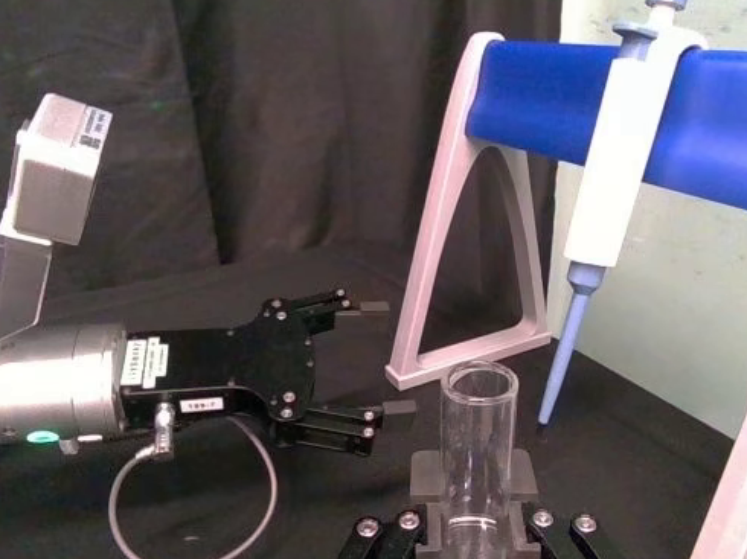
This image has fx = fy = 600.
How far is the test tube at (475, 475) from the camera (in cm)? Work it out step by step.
Physical span ≈ 1.6 cm
Edge pixels: (444, 475), (509, 475)
Span in pixels = 509 − 444 = 65 px
Depth = focal length × physical span ÷ span in pixels = 600 × 1.6 ÷ 65 = 14.8 cm
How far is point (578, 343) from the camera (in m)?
0.98
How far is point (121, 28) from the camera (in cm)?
59.1
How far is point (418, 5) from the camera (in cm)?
72.9
